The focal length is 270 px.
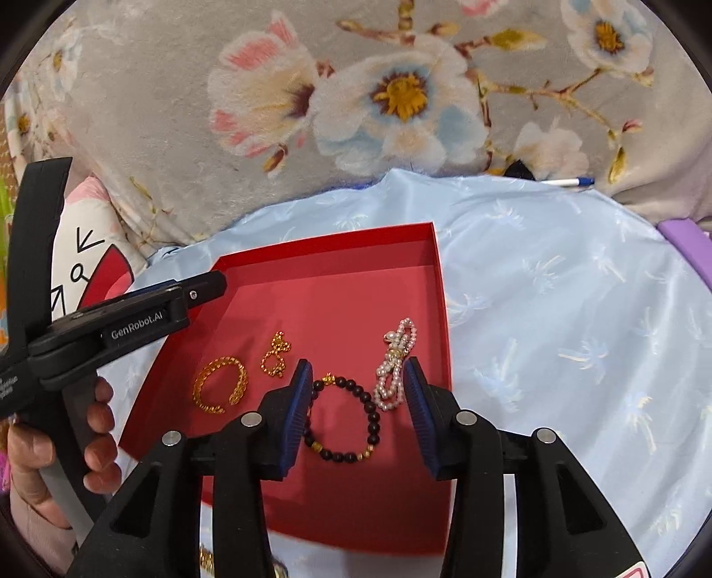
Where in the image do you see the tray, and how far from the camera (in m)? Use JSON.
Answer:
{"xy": [329, 242], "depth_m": 0.262}

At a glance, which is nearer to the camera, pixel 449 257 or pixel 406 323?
pixel 406 323

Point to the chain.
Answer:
(276,356)

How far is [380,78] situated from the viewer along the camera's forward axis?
241mm

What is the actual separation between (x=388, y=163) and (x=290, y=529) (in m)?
0.407

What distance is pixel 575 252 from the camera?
0.205 metres

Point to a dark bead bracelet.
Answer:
(345, 420)

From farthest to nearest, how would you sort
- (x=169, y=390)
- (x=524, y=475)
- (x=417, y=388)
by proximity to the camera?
(x=169, y=390) > (x=417, y=388) > (x=524, y=475)

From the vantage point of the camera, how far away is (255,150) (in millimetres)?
335

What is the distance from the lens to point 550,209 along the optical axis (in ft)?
0.776

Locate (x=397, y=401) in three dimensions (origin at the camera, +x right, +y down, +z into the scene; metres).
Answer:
(0.026, 0.068, 0.172)

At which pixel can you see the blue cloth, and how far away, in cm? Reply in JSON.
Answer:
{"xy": [556, 311], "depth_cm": 18.5}

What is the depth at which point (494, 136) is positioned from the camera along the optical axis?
0.933ft

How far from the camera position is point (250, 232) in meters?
0.381

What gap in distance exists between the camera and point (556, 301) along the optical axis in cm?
18.9

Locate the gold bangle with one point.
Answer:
(220,385)

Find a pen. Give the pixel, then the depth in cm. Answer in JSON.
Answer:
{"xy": [568, 181], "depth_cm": 28.7}

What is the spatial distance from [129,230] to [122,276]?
150 millimetres

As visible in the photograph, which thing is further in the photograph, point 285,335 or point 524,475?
point 285,335

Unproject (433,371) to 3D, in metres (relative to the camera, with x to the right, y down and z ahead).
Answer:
(0.053, 0.051, 0.186)

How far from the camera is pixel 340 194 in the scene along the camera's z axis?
1.212 feet

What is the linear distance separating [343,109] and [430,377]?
1.030ft

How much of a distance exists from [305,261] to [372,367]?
138 millimetres
